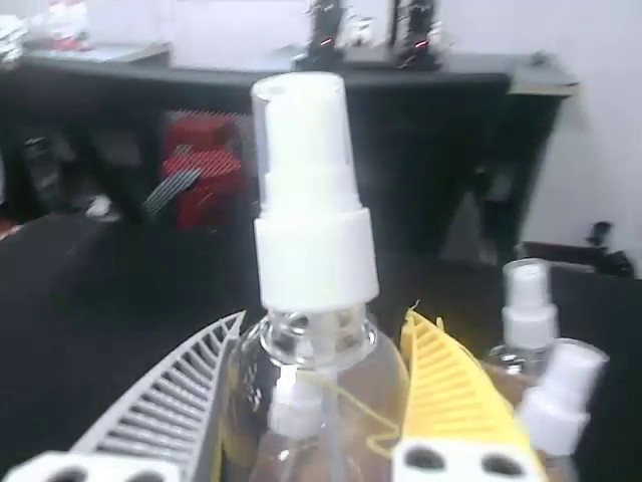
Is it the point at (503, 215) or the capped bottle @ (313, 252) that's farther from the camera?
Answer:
The point at (503, 215) is more distant.
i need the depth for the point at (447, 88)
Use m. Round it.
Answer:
0.38 metres from the camera.
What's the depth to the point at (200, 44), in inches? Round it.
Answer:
I'd say 78 inches.
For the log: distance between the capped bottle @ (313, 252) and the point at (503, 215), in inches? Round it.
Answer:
About 70 inches, straight-line.
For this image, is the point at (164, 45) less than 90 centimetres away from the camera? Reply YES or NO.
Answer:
NO
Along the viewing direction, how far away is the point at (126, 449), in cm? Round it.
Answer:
Depth: 8 centimetres.
